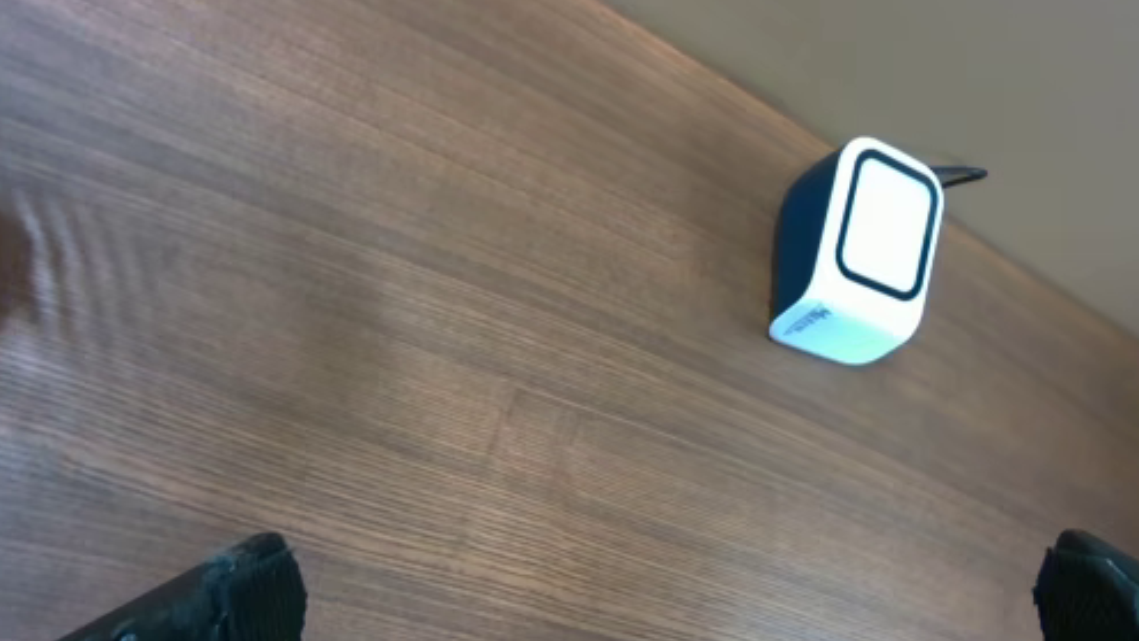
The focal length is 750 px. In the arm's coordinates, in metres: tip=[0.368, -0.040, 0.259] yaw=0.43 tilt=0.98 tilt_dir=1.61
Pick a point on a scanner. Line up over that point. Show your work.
Scanner: at (866, 251)
Going straight down, the gripper lands at: (346, 617)
Gap right in the image ≈ 0.250 m
Gap up in the image ≈ 0.212 m
Image right, in the arm's axes = (cos(yaw), sin(yaw)) = (cos(0.43), sin(0.43)) = (0.909, 0.417)
Image up, in the arm's axes = (-sin(yaw), cos(yaw)) = (-0.417, 0.909)
Move = gap right * image right + gap up * image up = 0.250 * (0.909, 0.417) + 0.212 * (-0.417, 0.909) = (0.139, 0.297) m
Target = tip + move = (0.368, -0.040) + (0.139, 0.297) = (0.507, 0.257) m
Distance to move = sqrt(0.139^2 + 0.297^2) = 0.328 m
Lined up already (within 0.02 m)? 0.328 >= 0.02, so no
